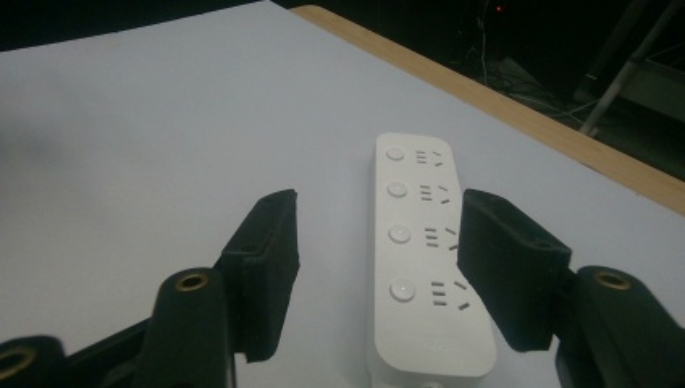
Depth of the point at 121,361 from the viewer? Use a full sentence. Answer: The point at 121,361 lies at roughly 5.7 cm from the camera.
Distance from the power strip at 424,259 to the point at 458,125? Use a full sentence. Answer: The point at 458,125 and the power strip at 424,259 sit about 21.8 cm from each other.
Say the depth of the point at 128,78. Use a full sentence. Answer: Looking through the camera, the point at 128,78 is about 39.7 cm away.
